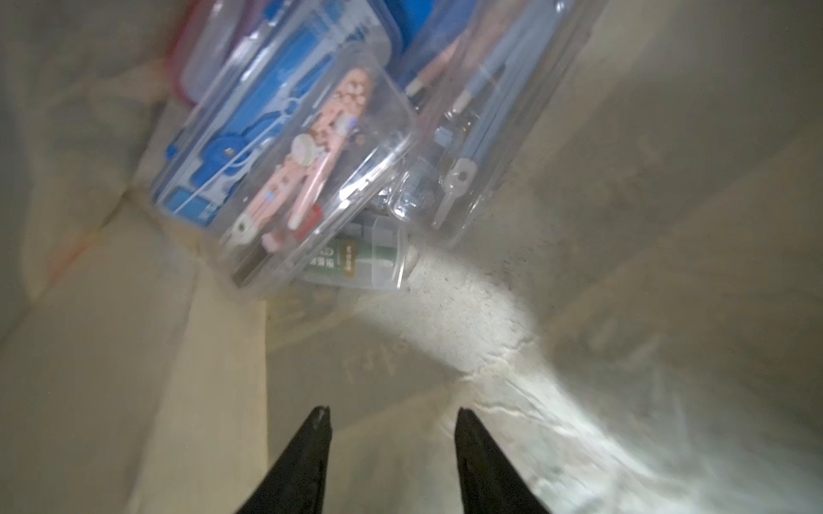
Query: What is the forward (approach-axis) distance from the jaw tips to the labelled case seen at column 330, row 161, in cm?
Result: around 8.8 cm
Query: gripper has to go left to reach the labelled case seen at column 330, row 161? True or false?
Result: true
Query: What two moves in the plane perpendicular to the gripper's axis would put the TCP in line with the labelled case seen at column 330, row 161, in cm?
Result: 3.6 cm to the left, 6.3 cm up
